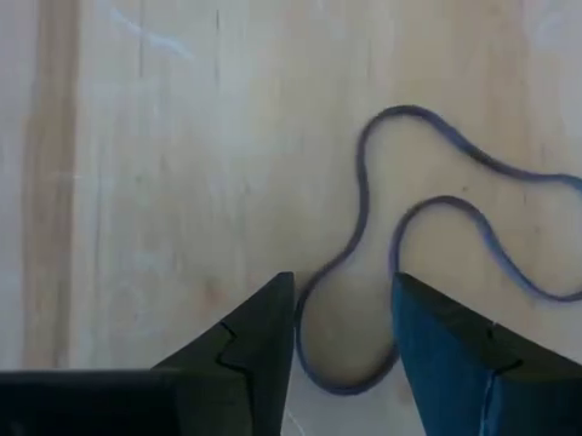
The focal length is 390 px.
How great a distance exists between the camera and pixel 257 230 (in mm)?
108

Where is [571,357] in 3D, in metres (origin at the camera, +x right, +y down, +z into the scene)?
(0.089, 0.044, 0.119)

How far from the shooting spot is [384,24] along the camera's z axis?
0.383 ft

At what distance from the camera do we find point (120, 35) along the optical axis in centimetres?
10.6

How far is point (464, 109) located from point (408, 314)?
0.224 feet

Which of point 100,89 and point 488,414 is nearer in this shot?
point 488,414

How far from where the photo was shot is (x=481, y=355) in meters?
0.061

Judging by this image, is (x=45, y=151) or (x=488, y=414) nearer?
(x=488, y=414)

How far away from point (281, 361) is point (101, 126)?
2.96 inches

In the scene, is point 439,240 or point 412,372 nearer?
point 412,372

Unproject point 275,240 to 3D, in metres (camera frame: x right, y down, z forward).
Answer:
(-0.004, 0.006, 0.109)

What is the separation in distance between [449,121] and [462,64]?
19 millimetres

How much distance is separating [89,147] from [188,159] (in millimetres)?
25

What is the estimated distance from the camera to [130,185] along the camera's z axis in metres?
0.104

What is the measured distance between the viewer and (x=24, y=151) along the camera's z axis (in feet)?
0.332

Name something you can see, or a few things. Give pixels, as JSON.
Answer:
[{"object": "rubber band", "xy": [477, 216]}]

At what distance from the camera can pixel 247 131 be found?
0.109 meters

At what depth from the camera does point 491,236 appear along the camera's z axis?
118 millimetres
